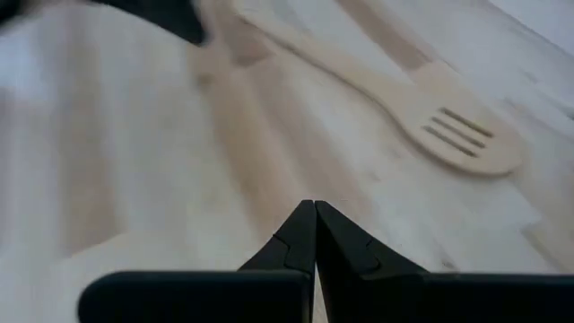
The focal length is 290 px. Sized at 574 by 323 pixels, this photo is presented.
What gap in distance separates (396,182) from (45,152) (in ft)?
0.993

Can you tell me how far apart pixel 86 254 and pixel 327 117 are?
0.693 ft

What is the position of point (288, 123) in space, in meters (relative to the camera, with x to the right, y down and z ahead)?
(0.001, -0.034, 0.249)

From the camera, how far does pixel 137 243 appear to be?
0.210 m

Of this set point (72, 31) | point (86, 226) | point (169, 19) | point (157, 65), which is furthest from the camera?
point (72, 31)

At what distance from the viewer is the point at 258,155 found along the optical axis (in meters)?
0.236

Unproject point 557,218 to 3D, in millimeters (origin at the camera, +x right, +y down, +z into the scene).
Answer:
(175, 36, 188)

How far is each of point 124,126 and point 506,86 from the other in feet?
1.103

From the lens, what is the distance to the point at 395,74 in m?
0.263

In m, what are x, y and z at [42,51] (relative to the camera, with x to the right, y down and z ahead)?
(-0.286, -0.130, 0.339)

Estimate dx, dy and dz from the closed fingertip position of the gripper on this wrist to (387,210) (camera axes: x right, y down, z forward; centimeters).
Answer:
(5.9, 1.5, 9.4)

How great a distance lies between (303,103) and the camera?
258 millimetres

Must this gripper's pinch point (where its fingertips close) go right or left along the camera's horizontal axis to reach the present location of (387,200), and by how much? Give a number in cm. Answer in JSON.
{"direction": "right", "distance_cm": 6.0}

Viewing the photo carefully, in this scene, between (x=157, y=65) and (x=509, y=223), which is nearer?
(x=509, y=223)

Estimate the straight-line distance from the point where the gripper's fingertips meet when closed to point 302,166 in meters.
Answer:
0.119

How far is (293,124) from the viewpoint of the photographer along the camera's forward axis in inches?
9.77

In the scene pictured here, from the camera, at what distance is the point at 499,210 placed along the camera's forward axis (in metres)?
0.194

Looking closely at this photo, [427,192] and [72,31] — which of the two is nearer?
[427,192]

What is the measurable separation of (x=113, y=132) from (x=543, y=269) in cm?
33.8

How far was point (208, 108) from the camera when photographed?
26.7 centimetres

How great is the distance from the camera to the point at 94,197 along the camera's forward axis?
0.763 ft

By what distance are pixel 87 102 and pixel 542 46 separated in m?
0.432

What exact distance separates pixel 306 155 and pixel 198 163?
0.288ft

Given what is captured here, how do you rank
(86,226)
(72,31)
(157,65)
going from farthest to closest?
(72,31) → (157,65) → (86,226)

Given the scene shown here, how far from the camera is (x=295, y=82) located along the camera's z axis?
0.272 m

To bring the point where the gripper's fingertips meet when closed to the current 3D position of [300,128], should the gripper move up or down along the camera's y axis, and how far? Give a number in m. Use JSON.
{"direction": "up", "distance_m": 0.047}

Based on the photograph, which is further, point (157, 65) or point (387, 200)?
point (157, 65)
